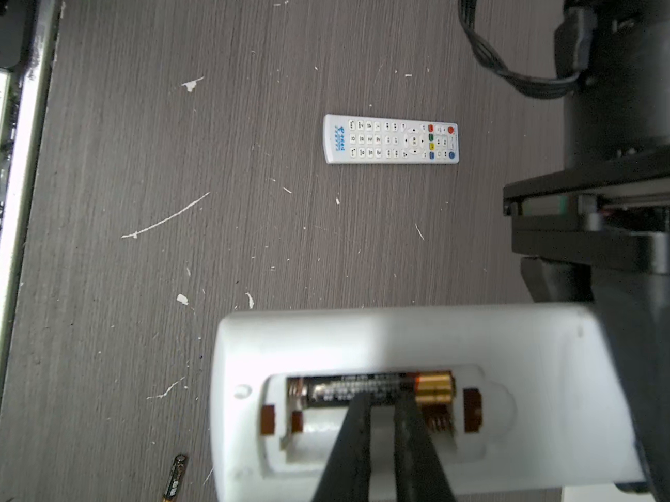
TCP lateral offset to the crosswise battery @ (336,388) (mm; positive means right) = -13
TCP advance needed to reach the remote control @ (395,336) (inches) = 0.4
